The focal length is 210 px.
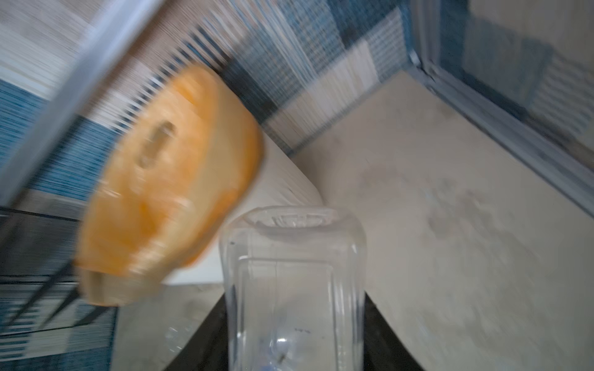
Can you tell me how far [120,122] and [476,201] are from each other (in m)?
0.60

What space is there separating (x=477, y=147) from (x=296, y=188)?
29.6 centimetres

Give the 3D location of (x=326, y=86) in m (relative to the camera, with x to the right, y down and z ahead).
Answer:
(0.071, -0.197, 0.452)

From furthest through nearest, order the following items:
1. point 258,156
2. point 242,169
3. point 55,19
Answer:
point 55,19
point 258,156
point 242,169

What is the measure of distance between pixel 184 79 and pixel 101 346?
0.89 m

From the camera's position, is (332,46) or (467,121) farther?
(332,46)

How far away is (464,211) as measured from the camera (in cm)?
31.2

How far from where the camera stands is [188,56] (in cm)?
33.9

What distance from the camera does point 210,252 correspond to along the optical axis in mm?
216

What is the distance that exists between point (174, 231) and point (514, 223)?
0.41 metres

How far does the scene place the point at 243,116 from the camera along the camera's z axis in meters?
0.23

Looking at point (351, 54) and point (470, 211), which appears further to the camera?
point (351, 54)

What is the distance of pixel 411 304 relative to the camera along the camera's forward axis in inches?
12.11

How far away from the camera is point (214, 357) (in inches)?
2.41

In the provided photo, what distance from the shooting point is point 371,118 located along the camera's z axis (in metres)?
0.45

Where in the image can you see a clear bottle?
(292, 273)

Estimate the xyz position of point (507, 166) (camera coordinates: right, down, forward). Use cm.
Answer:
(31.3, -2.4, 30.4)

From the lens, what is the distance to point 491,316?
262 millimetres
